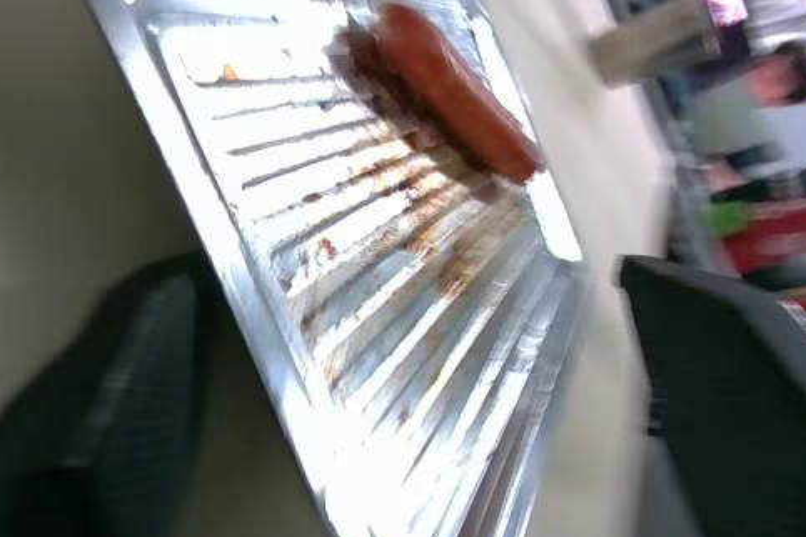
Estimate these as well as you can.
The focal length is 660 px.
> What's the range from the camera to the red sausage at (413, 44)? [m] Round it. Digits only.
0.17
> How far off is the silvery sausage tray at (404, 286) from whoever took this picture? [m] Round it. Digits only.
0.15
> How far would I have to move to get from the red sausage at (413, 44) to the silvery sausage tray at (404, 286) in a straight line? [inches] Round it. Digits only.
3
